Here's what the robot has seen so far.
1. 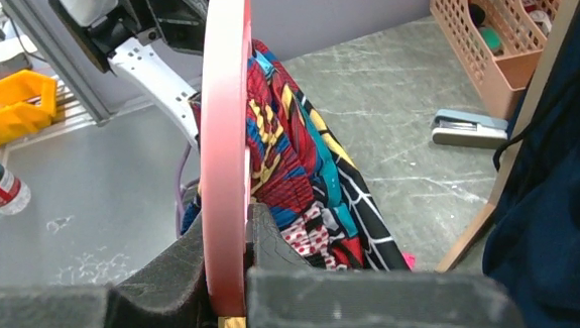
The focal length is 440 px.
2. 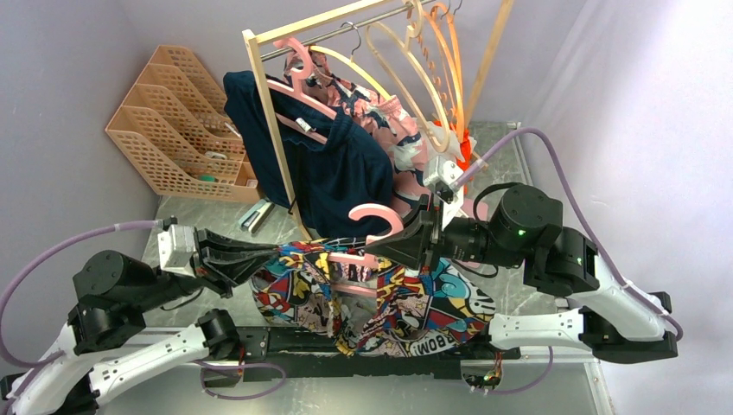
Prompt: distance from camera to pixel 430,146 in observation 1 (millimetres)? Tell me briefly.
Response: 689 mm, roughly.

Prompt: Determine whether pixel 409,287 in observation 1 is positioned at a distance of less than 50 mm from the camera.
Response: yes

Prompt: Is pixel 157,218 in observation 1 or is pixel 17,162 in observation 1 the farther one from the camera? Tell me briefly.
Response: Pixel 17,162 in observation 1, it's more distant.

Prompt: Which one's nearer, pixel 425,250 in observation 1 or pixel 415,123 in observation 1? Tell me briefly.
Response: Pixel 425,250 in observation 1 is closer to the camera.

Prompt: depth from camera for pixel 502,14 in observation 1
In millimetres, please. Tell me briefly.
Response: That's 765 mm.

